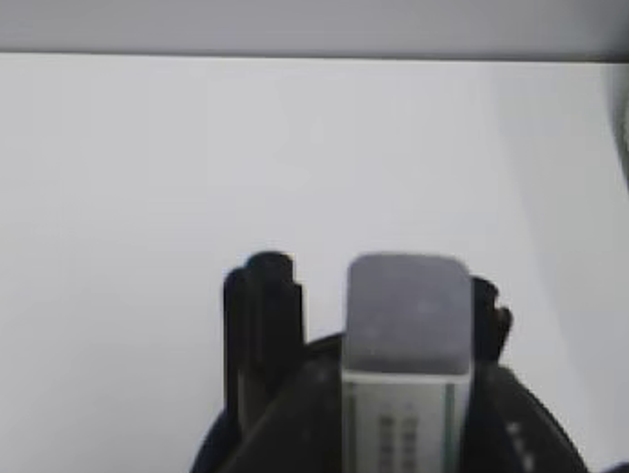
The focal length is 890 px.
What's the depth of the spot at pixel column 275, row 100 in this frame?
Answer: Around 0.316 m
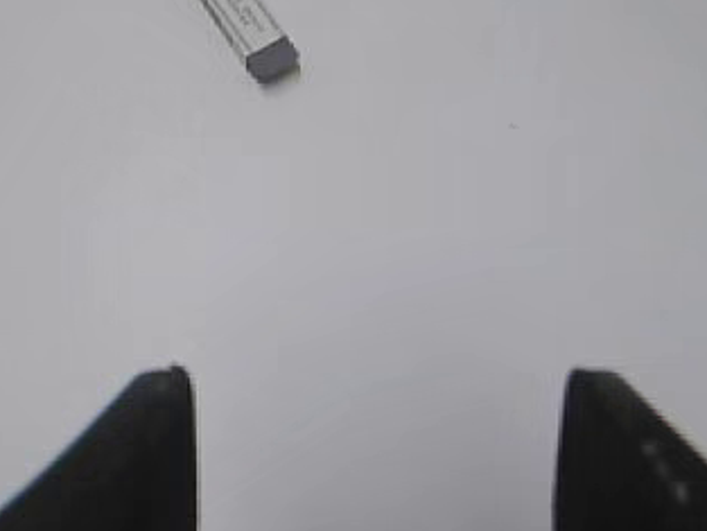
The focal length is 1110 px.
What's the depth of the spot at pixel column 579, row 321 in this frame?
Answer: Around 0.339 m
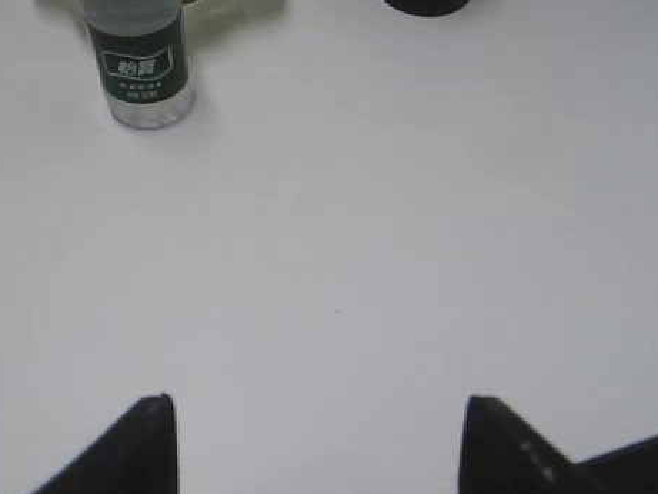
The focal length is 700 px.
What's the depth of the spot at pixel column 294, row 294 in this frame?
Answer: Around 0.399 m
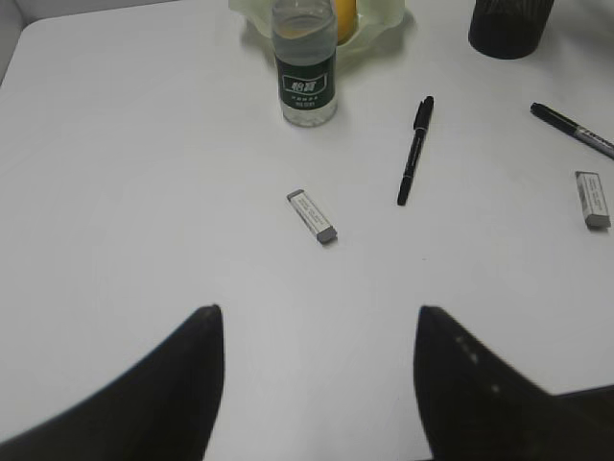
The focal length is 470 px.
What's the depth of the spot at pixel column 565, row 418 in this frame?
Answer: Around 0.072 m
